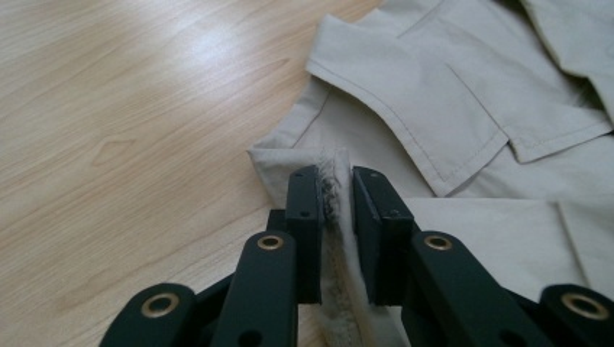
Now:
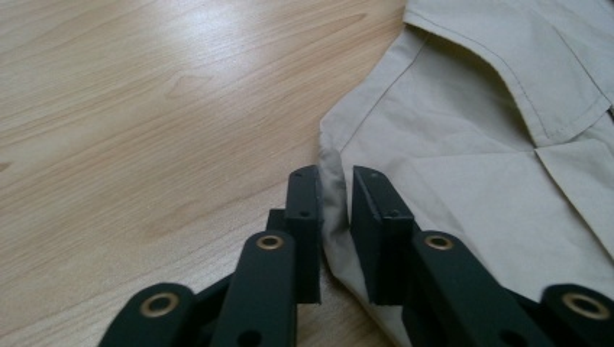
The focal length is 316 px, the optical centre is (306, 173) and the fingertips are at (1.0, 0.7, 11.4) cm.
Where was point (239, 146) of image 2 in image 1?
[154, 210]
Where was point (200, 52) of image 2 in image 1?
[127, 116]
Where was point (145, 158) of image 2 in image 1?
[65, 229]
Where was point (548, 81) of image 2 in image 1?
[439, 124]
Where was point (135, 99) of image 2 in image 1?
[61, 169]
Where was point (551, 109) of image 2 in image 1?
[442, 152]
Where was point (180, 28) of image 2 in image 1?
[111, 92]
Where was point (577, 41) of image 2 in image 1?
[474, 75]
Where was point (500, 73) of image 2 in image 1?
[386, 121]
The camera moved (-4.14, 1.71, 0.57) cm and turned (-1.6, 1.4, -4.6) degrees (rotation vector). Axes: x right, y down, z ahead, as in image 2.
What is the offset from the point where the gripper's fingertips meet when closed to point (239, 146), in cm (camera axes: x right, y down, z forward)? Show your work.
In image 1: (154, 210)
Lens distortion: small
Without the rotation = (154, 210) rotated by (1.6, -1.4, 4.6) degrees = (143, 189)
Shift in x = 143 - 239 = -96 px
Pixels from centre = 143 - 306 = -163 px
Depth = (focal length * move right - pixels from centre * move ahead) / shift = (316 * (-4.14) - (-163) * 0.57) / (-96) = (-1308.24 - (-92.91)) / (-96) = -1215.33 / (-96) = 12.7 cm
Right of the camera = (x - centre x) * depth / focal length = (239 - 306) * 12.7 / 316 = -2.7 cm
Down from the camera = (y - centre y) * depth / focal length = (146 - 173) * 12.7 / 316 = -1.1 cm
From the fingertips = (right, down, depth) - fingertips = (-2.7, -1.1, 12.7) - (1.0, 0.7, 11.4) = (-3.7, -1.8, 1.3) cm
Between the fingers? no
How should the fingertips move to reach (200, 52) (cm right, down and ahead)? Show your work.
In image 1: (127, 116)
Lens distortion: small
Without the rotation = (127, 116) rotated by (1.6, -1.4, 4.6) degrees = (121, 91)
Shift in x = 121 - 200 = -79 px
Pixels from centre = 121 - 306 = -185 px
Depth = (focal length * move right - pixels from centre * move ahead) / shift = (316 * (-4.14) - (-185) * 0.57) / (-79) = (-1308.24 - (-105.45)) / (-79) = -1202.79 / (-79) = 15.2 cm
Right of the camera = (x - centre x) * depth / focal length = (200 - 306) * 15.2 / 316 = -5.1 cm
Down from the camera = (y - centre y) * depth / focal length = (52 - 173) * 15.2 / 316 = -5.8 cm
From the fingertips = (right, down, depth) - fingertips = (-5.1, -5.8, 15.2) - (1.0, 0.7, 11.4) = (-6.1, -6.5, 3.8) cm
Between the fingers? no
